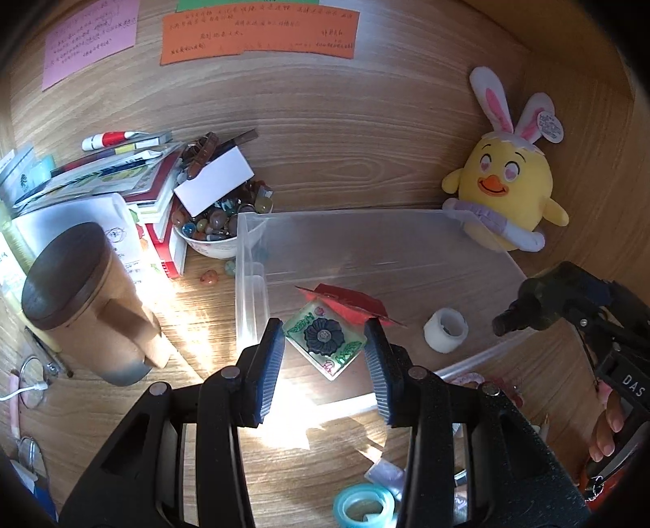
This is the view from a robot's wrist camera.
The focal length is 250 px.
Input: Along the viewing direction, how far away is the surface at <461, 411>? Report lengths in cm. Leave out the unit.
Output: 6.1
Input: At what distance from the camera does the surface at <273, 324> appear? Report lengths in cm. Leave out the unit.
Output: 11.0
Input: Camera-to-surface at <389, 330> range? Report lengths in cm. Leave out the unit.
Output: 22.2
